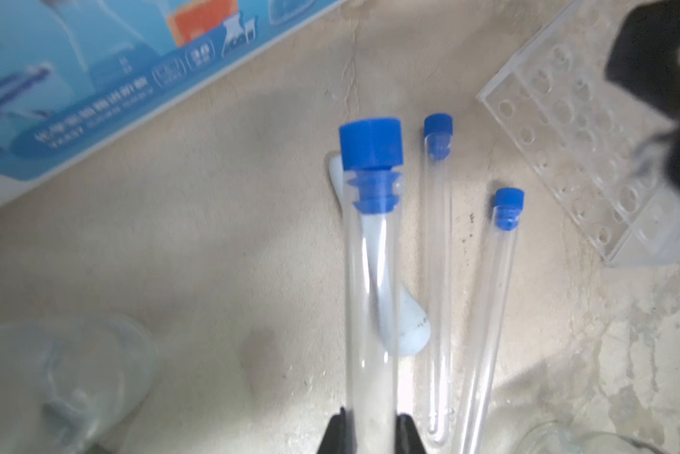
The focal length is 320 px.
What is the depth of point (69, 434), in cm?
9.3
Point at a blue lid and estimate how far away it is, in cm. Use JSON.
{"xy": [370, 139], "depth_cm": 7.2}
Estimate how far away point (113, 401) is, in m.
0.112
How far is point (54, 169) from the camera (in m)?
0.128
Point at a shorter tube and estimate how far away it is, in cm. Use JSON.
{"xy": [508, 201], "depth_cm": 17.9}
